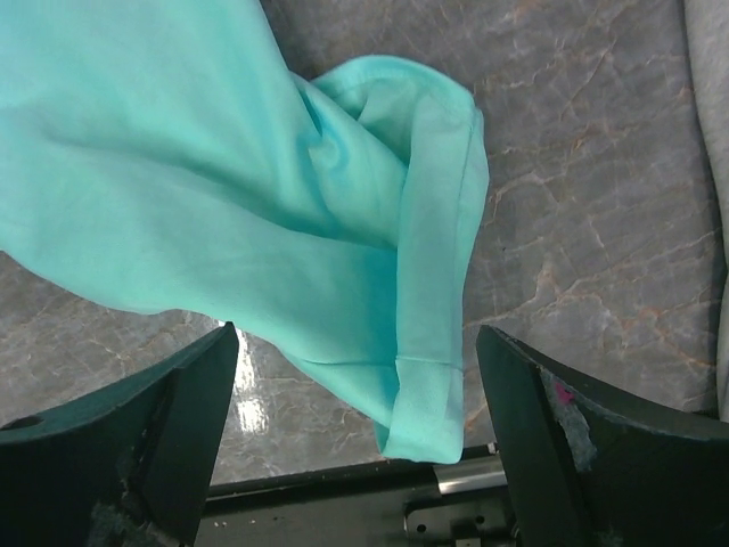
Question: Name the horizontal side of the gripper, as seen in the picture, where the grey cloth at [702, 42] is.
Answer: Right

Question: Is a rightward move of the teal cloth at [178, 173] required to bring it in line with the stationary gripper?
Answer: Yes

Question: Relative to the photo, should the teal cloth at [178, 173] be pushed down or up so it arrives at the grey cloth at [702, 42]?
Answer: Up

